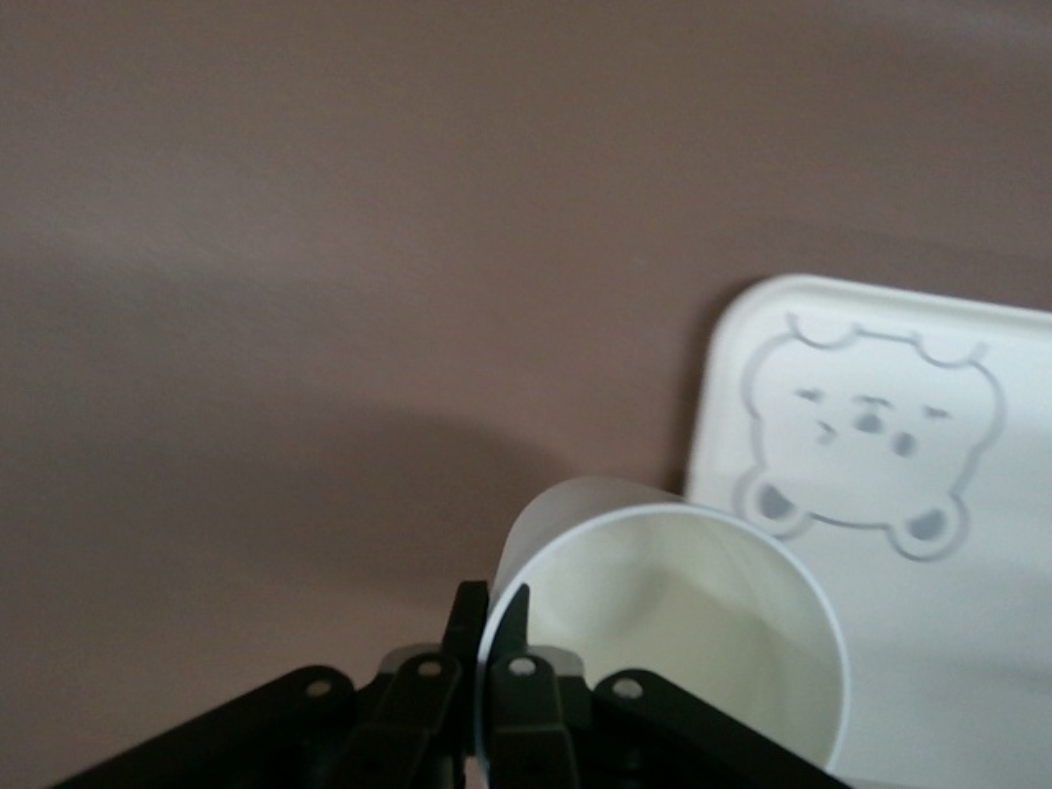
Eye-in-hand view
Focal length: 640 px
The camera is 25.3 cm above the table.
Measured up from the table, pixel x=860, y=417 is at 0.0 cm.
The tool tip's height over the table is 9.4 cm.
